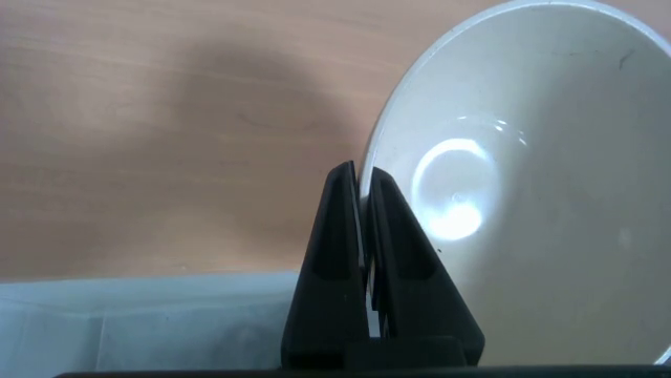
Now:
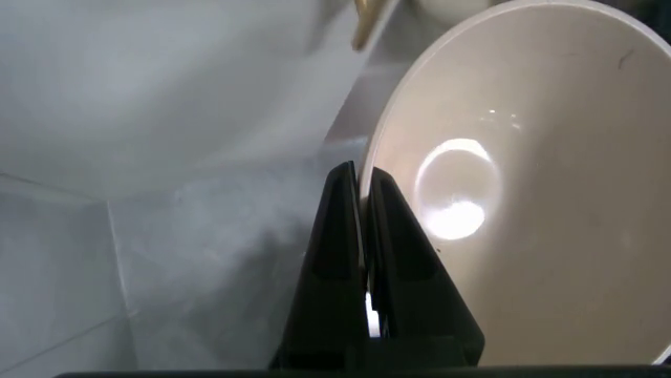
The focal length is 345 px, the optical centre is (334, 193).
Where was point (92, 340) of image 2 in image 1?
out of view
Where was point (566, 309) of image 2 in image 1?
out of view
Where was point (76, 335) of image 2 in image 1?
out of view
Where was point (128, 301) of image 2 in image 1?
out of view
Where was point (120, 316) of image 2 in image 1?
out of view
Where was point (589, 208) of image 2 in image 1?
out of view
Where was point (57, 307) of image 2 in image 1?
out of view
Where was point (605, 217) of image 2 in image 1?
out of view
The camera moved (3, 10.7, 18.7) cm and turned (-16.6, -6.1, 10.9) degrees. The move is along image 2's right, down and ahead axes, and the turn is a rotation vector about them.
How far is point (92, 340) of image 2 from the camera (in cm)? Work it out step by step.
Same point in image 1: out of view, so can't triangulate
Depth ~ 54.0 cm
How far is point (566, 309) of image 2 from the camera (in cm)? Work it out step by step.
Same point in image 1: out of view, so can't triangulate
Depth ~ 14.9 cm
